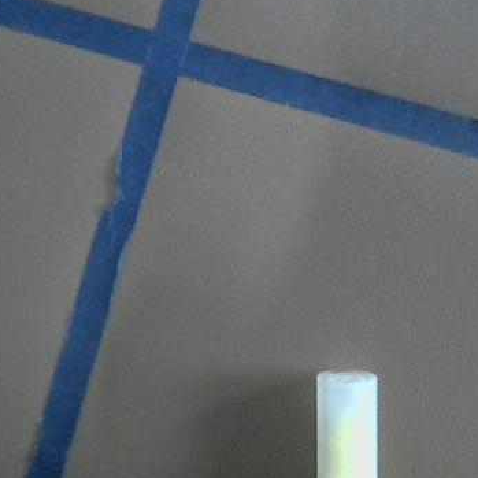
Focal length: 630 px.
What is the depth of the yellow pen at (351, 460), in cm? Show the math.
Actual size ≈ 1.6 cm
Endpoints: (317, 460), (375, 460)
Size in the image = 375 - 317 = 58 px
Depth = focal length × actual size / size in the image = 630 × 1.6 / 58 = 17.4 cm
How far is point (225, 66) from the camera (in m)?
0.175
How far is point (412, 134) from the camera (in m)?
0.174
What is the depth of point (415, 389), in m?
0.173
